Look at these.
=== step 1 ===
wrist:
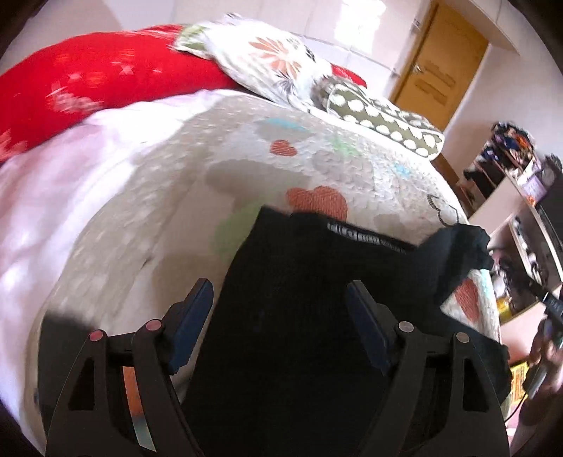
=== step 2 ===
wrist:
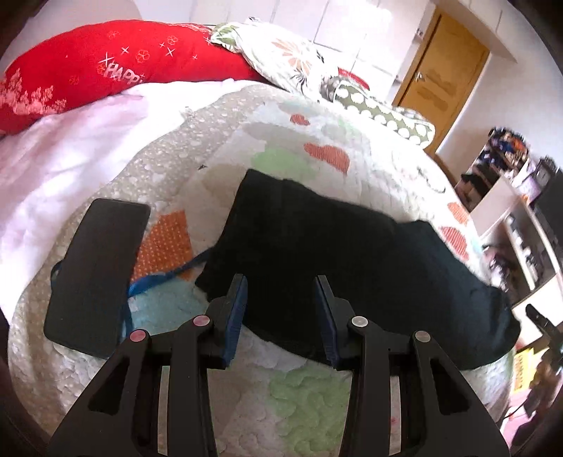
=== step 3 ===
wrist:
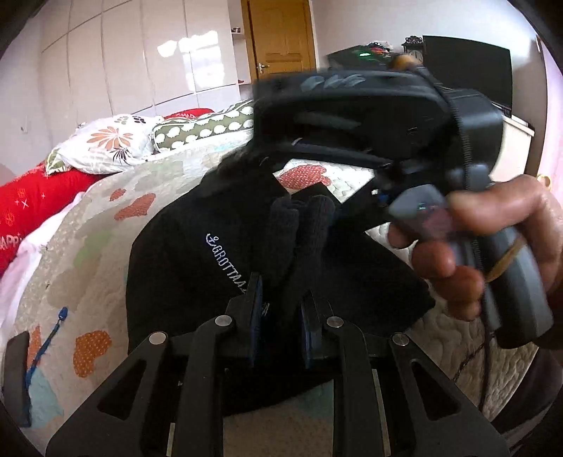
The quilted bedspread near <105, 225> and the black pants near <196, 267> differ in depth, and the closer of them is the black pants.
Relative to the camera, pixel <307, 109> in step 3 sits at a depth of 6.7 centimeters.
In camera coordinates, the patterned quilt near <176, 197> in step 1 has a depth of 24.5 centimeters.
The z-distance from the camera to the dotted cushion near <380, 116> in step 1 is 49.5 centimeters.
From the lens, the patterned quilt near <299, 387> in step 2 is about 13.5 centimeters away.
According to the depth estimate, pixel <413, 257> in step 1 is 22.2 centimeters from the camera.
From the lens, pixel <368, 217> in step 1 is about 30.3 centimeters away.
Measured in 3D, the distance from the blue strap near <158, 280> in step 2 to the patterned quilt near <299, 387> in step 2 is 14.1 centimeters.
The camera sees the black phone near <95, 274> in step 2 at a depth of 13.5 centimeters.
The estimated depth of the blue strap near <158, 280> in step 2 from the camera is 15.6 centimeters.
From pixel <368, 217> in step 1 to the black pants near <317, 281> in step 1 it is 16.0 centimeters.
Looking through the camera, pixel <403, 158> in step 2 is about 48.0 centimeters away.
